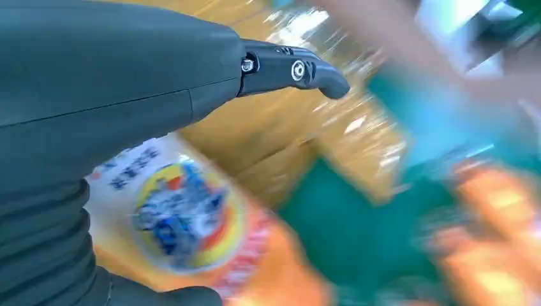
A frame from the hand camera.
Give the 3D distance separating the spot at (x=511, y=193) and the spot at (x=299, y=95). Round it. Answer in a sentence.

My estimate is 28 cm.

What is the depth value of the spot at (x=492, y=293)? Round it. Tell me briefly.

26 cm.

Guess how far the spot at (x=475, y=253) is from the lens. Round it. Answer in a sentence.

That's 27 cm.

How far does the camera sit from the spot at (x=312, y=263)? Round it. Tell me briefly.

25 cm or so.

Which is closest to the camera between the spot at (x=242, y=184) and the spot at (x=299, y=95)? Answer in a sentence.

The spot at (x=242, y=184) sits closer.

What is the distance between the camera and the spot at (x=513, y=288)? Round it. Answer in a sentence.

I'd estimate 26 cm.

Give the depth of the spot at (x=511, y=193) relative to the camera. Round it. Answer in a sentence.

It's 33 cm away.

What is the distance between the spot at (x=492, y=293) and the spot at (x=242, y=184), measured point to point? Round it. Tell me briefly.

Straight line: 26 cm.

